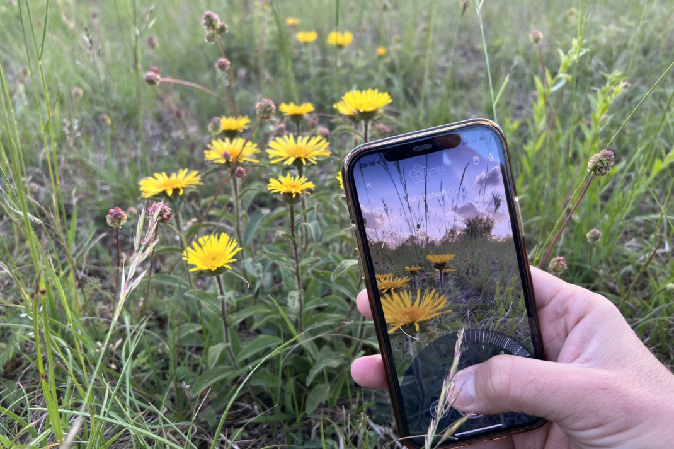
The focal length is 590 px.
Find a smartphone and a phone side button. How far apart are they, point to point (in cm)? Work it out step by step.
Smartphone: pixel (441, 267), depth: about 28.5 cm
Phone side button: pixel (519, 217), depth: about 28.3 cm
Gap in the image plane: about 4.4 cm
Depth gap = 28.5 - 28.3 = 0.2 cm
Straight-line distance = sqrt(gap in the image plane^2 + depth gap^2) = sqrt(4.4^2 + 0.2^2) = 4.4 cm
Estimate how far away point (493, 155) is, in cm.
28.3
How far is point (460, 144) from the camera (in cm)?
28.1
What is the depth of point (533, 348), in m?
0.292
